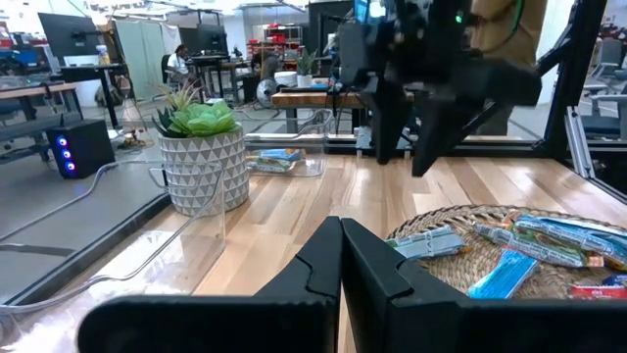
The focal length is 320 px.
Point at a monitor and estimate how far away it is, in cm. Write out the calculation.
Location: (71, 30)
Edges: (46, 35), (97, 31)
Span in pixels = sqrt((97 - 46)^2 + (35 - 31)^2) = 51 px
Physical span ≈ 58.0 cm
Distance = focal length * physical span / span in pixels = 320 * 58.0 / 51 = 363.9 cm
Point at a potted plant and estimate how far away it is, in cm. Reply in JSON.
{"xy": [201, 133], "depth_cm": 46.2}
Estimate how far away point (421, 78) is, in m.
0.27
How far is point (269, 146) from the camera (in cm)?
82.6
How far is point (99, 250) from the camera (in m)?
0.41
